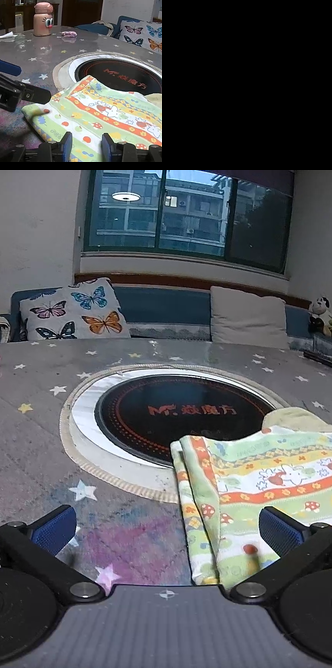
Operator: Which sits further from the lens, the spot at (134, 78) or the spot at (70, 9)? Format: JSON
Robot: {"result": "spot at (70, 9)"}
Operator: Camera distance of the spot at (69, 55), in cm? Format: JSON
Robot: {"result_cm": 43.4}
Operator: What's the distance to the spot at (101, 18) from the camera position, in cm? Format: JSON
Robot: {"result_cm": 219.7}
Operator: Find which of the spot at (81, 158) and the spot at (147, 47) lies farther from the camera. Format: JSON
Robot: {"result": "spot at (147, 47)"}
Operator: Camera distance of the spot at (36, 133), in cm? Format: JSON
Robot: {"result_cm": 18.4}
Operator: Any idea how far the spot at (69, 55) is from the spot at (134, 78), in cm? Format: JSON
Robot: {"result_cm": 19.8}
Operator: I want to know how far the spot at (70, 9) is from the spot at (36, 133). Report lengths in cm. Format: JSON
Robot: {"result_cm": 286.4}
